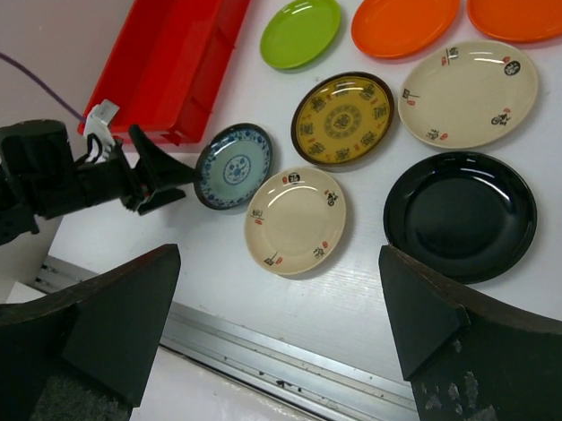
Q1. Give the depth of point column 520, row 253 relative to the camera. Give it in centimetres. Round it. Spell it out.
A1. thirty-three centimetres

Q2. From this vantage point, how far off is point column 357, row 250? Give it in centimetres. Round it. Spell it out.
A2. forty-three centimetres

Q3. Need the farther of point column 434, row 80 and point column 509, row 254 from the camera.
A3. point column 434, row 80

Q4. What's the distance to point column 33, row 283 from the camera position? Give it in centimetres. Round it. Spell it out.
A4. seventy-seven centimetres

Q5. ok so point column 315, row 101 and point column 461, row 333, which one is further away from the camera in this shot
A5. point column 315, row 101

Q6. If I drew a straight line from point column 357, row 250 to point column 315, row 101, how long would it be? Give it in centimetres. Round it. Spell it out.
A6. twenty-four centimetres

